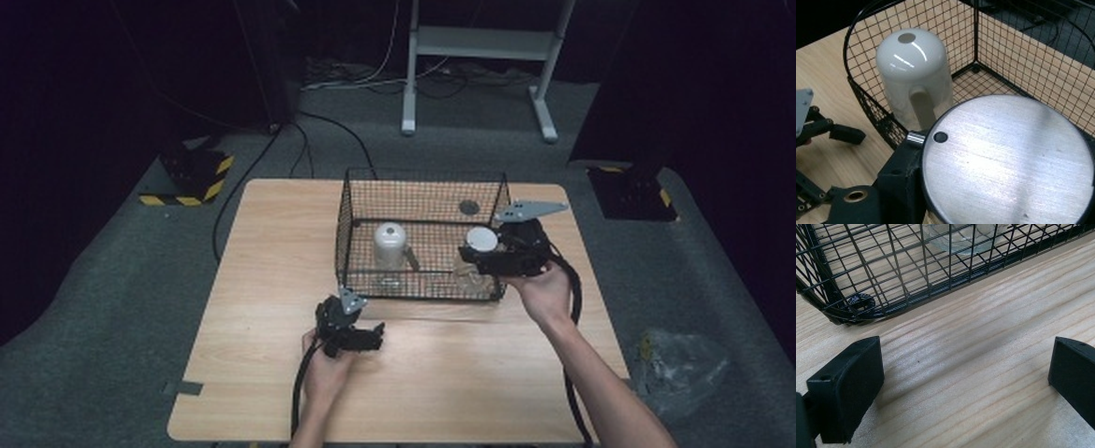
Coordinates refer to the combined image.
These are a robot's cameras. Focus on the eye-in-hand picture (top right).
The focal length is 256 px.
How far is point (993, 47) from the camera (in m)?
0.475
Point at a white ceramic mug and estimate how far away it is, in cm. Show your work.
Pixel: (916, 79)
Edge pixels: (884, 85), (950, 72)
Apparent size = sqrt((950 - 884)**2 + (85 - 72)**2) = 67 px
Actual size ~ 5.5 cm
Distance from the camera = focal length * actual size / apparent size = 256 * 5.5 / 67 = 21.0 cm
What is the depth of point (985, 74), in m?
0.430
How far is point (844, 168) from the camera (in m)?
0.330
